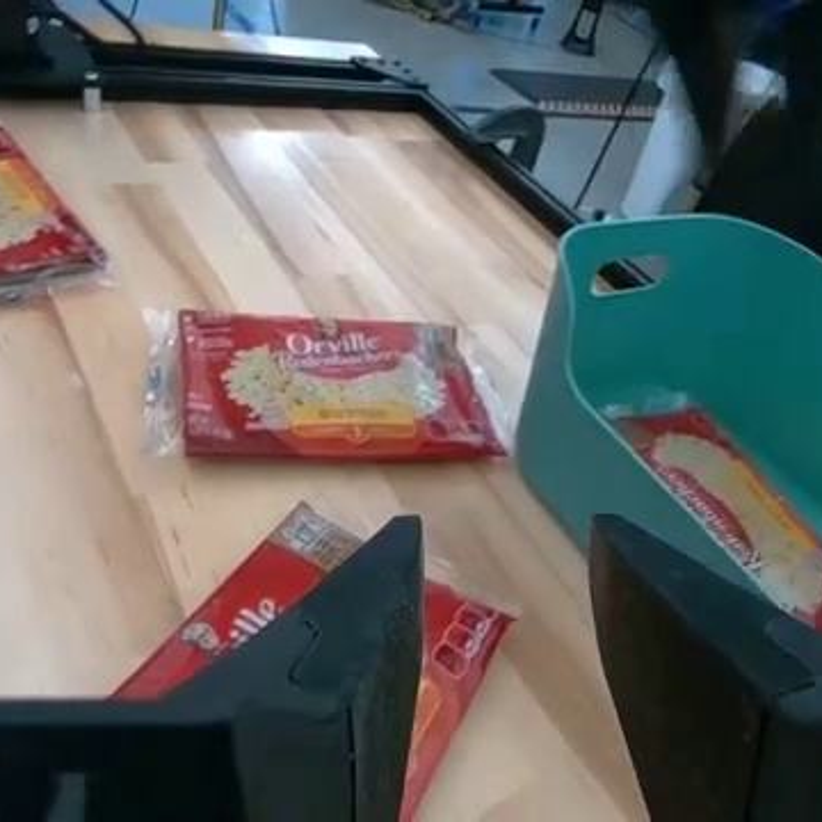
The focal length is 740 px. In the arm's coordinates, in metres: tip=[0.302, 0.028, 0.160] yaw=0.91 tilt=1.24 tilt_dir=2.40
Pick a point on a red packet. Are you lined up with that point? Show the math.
Red packet: pixel (681, 441)
Spot straight below the gripper: below the image
Error right in the image ≈ 0.168 m
Error up in the image ≈ 0.241 m
Image right, in the arm's axes = (cos(yaw), sin(yaw)) = (cos(0.91), sin(0.91)) = (0.614, 0.790)
Image up, in the arm's axes = (-sin(yaw), cos(yaw)) = (-0.790, 0.614)
Move = error right × image right + error up × image up = 0.168 × (0.614, 0.790) + 0.241 × (-0.790, 0.614) = (-0.087, 0.281) m
New position = tip + move = (0.302, 0.028) + (-0.087, 0.281) = (0.215, 0.309) m
Length of the move = √((-0.087)² + 0.281²) = 0.294 m
Lined up (within 0.02 m)? 0.294 ≥ 0.02, so no
